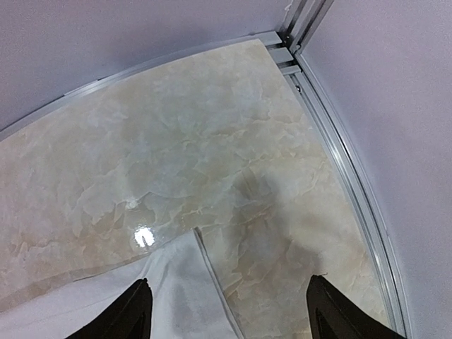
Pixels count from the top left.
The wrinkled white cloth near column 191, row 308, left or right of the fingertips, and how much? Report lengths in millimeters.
31 left
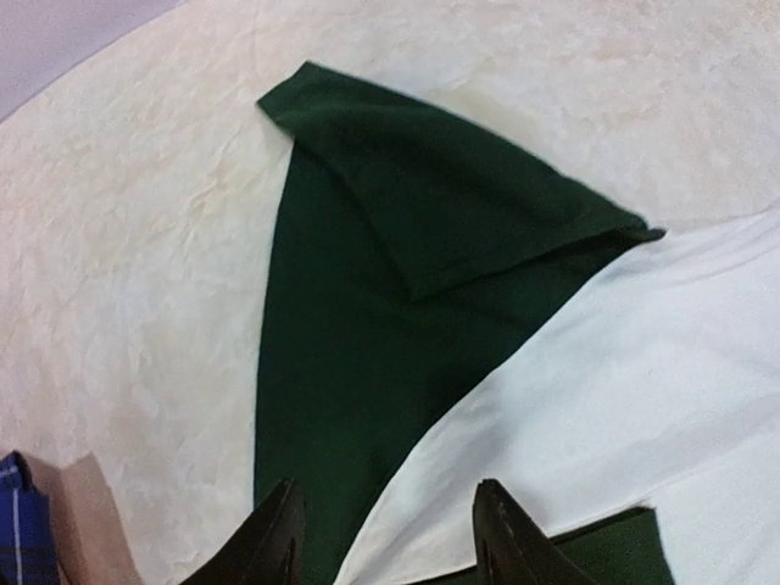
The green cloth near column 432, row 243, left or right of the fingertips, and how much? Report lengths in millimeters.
22 right
